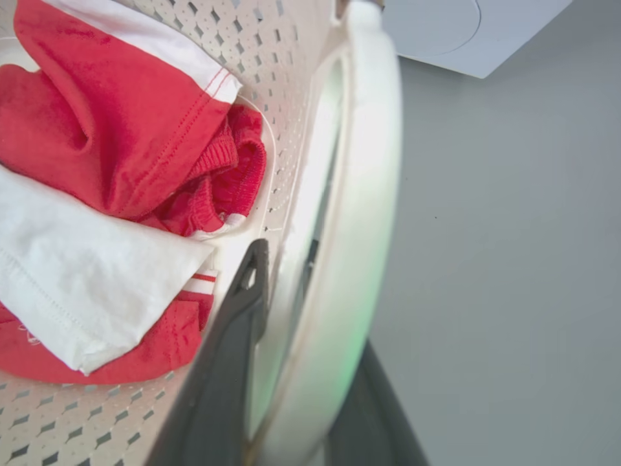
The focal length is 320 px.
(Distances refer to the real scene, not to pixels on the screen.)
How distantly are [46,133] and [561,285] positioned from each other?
0.537 m

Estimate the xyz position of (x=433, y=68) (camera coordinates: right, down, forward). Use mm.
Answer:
(157, -213, 423)

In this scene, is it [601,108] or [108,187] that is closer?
[108,187]

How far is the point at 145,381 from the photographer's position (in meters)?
0.182

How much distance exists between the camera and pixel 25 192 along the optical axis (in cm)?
15.1

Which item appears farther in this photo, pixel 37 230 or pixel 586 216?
pixel 586 216

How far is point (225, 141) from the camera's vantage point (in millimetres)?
194

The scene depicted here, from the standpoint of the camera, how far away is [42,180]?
0.160 m

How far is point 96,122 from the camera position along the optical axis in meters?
0.168

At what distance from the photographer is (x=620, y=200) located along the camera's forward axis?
452 mm

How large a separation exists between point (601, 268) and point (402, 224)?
280mm

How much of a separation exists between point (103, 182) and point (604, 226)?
57.4 cm

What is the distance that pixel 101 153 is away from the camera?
0.551ft

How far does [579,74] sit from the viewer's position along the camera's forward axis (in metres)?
0.450

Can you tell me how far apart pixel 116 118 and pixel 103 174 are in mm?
36

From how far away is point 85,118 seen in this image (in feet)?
0.537

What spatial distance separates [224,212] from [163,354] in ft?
0.321

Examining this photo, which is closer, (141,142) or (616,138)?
(141,142)

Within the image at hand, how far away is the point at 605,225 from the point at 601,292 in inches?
3.53

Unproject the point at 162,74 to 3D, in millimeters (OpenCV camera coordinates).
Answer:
(-86, -92, 176)

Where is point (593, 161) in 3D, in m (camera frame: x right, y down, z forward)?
(0.373, -0.095, 0.445)
